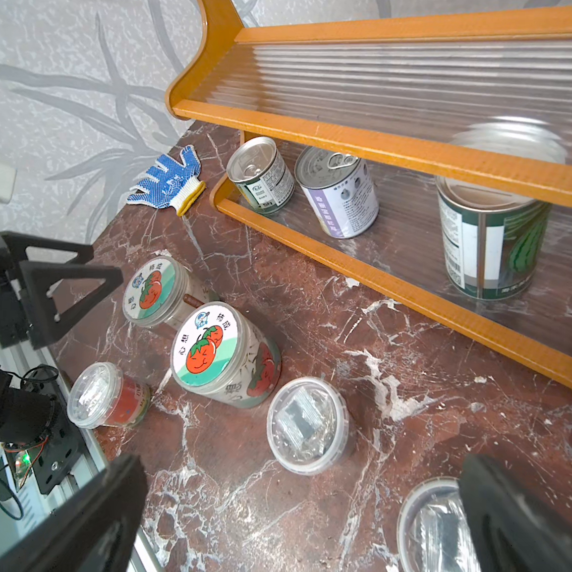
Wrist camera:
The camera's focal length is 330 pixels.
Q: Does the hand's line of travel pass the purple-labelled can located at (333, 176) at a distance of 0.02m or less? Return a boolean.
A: False
